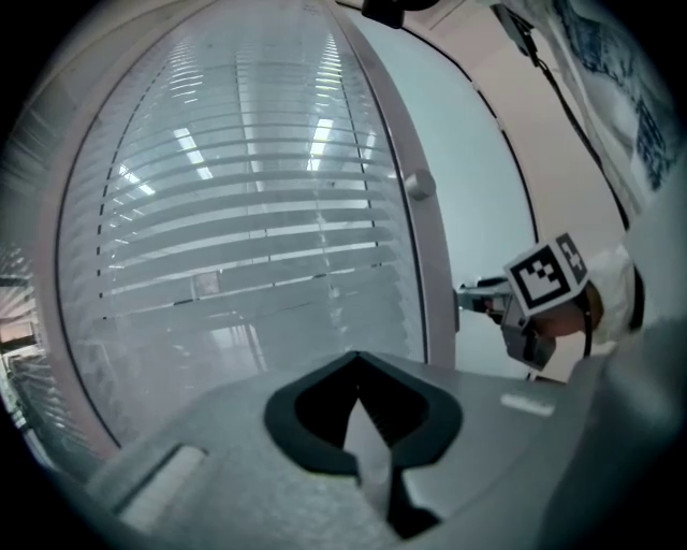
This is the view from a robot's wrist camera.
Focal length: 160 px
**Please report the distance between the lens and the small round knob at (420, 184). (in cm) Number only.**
15.1

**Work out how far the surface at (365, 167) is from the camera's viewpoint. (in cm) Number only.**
15.3

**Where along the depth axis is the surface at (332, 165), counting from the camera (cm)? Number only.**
14.1

